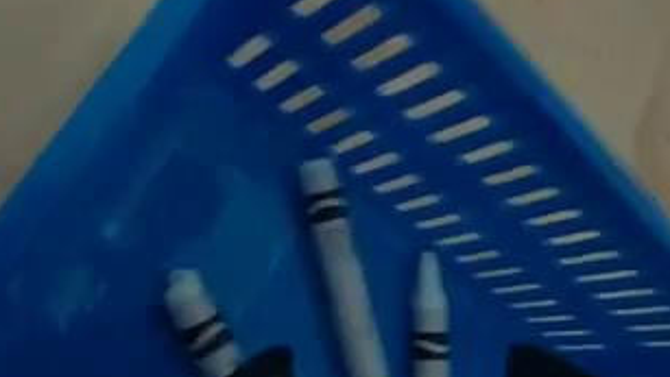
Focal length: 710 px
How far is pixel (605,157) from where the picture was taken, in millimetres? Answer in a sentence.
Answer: The camera is 124 mm from pixel (605,157).
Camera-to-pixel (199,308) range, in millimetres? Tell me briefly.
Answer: About 133 mm.
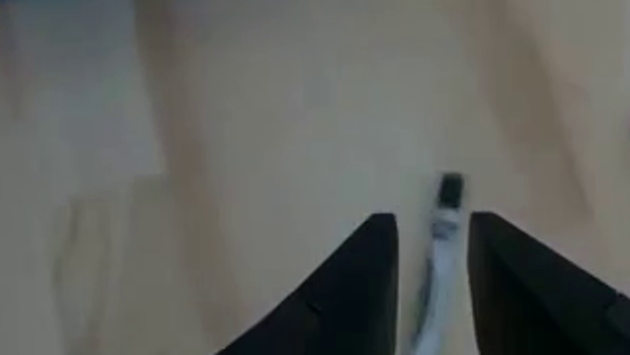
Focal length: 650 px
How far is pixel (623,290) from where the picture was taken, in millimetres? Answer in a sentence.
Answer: The camera is 213 mm from pixel (623,290).
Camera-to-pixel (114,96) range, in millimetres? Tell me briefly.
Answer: About 245 mm.
